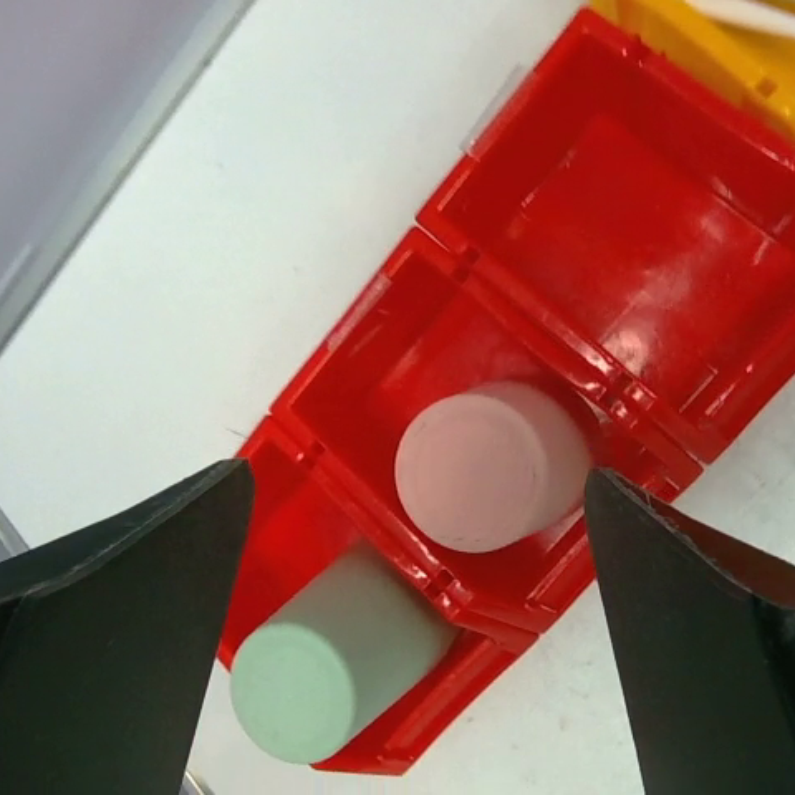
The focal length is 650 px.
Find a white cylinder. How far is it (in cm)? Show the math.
Pixel: (358, 638)
Edge pixels: (284, 607), (380, 714)
Apparent size = sqrt((380 - 284)^2 + (714 - 607)^2) = 144 px
Real size: about 6.5 cm
Distance = focal length * real size / apparent size = 650 * 6.5 / 144 = 29.3 cm
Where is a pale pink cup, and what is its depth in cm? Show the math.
Pixel: (494, 462)
Edge pixels: (459, 394), (523, 538)
Apparent size = sqrt((523 - 459)^2 + (538 - 394)^2) = 158 px
Real size: about 5.9 cm
Distance = focal length * real size / apparent size = 650 * 5.9 / 158 = 24.3 cm
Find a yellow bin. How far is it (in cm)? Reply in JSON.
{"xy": [769, 75], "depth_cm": 26.3}
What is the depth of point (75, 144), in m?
0.457
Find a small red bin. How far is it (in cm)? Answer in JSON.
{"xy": [636, 255], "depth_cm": 35.0}
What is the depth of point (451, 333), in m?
0.382
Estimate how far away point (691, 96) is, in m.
0.272
